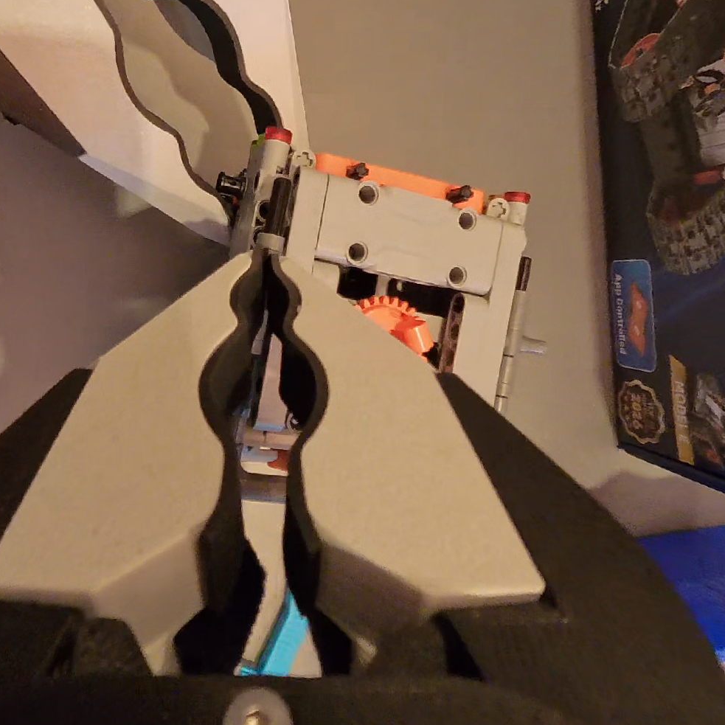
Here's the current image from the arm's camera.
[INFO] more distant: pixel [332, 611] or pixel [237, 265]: pixel [237, 265]
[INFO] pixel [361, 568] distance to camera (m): 0.07
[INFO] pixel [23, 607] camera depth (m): 0.06
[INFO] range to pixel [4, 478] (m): 0.07
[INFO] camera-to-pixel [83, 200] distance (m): 0.23
